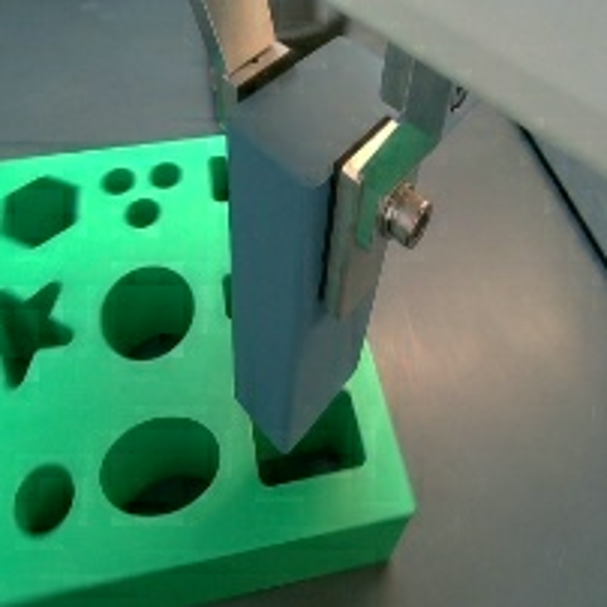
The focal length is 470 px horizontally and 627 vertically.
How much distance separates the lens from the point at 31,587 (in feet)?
0.59

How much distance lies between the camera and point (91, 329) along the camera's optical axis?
0.25 meters

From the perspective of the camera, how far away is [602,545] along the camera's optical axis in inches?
10.48

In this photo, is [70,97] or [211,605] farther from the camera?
[70,97]

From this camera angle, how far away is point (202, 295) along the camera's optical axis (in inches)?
10.51

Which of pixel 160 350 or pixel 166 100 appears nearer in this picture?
pixel 160 350

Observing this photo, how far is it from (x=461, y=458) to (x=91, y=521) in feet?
0.68

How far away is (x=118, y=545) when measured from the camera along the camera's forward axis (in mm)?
193

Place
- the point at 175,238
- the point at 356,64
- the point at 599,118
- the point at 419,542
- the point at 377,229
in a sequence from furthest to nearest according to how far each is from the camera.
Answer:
the point at 175,238, the point at 419,542, the point at 356,64, the point at 377,229, the point at 599,118

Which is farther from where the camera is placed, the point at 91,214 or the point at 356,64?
the point at 91,214

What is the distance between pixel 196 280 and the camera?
0.27m

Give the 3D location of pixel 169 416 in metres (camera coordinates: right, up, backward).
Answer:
(-0.066, -0.042, -0.227)

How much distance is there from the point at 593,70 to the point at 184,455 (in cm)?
22.7

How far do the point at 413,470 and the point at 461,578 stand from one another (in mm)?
50

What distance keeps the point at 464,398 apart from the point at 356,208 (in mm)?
222

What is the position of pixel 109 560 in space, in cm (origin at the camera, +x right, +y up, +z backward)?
(-8.2, -8.2, -18.9)

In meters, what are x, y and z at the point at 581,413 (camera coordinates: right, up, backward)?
(0.178, -0.053, -0.310)

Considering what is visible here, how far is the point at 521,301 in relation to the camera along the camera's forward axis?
354mm

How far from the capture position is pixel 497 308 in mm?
350

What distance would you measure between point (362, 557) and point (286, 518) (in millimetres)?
54

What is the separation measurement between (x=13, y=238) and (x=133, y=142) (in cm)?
14.0

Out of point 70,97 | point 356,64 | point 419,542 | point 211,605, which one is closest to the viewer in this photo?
point 356,64

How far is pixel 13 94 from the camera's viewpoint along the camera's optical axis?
0.44m
